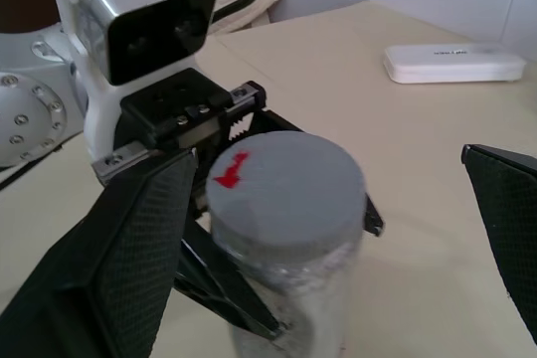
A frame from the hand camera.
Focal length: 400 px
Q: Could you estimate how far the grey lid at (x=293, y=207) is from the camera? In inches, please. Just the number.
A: 4.6
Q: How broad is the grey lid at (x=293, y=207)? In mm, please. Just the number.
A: 48
